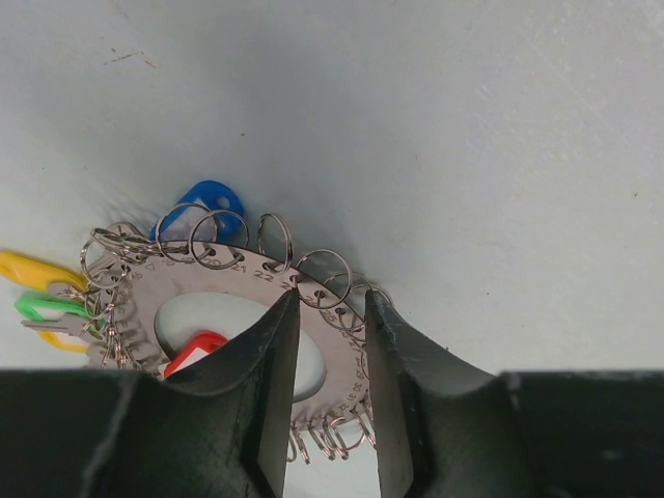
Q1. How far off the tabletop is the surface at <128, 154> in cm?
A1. 0.0 cm

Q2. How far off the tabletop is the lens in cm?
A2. 12.2 cm

